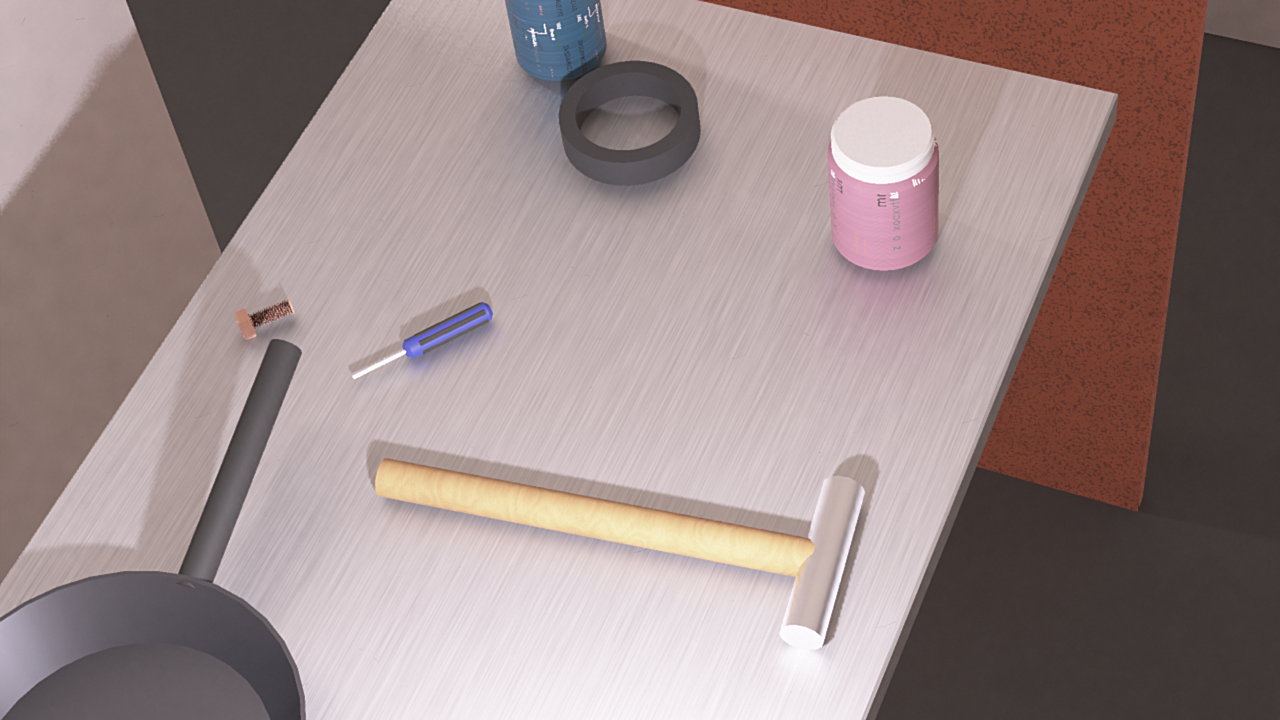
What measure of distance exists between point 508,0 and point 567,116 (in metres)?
0.09

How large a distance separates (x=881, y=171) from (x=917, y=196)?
0.124 feet

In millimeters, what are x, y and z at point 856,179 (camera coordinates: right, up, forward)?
(140, 117, 1481)

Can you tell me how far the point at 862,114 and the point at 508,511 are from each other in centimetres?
34.8

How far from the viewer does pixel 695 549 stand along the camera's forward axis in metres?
1.40

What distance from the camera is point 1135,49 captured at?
6.324ft

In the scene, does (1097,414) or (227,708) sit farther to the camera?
(1097,414)

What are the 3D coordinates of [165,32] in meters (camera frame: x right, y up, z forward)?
(-0.634, 0.438, 3.054)

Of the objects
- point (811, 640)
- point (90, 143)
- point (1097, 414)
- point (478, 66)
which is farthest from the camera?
point (1097, 414)

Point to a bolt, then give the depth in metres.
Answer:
(261, 317), 1.557 metres

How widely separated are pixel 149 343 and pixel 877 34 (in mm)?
770

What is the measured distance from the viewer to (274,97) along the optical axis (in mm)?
2958

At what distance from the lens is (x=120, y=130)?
2090mm

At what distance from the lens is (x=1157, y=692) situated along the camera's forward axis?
7.586 ft

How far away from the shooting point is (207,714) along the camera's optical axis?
1.38 meters

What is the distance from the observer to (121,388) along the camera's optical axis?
2.21 metres

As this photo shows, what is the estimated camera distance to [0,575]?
2096 mm

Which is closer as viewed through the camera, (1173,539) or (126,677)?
(126,677)
